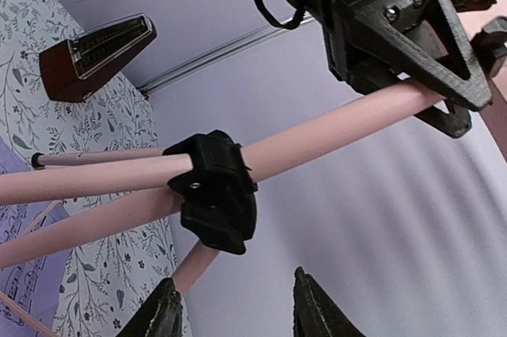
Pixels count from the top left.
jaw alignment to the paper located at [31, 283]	22.8 cm left, 16.6 cm down
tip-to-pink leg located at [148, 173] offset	3.5 cm left, 2.7 cm up, 3.4 cm forward
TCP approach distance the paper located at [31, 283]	9.6 cm
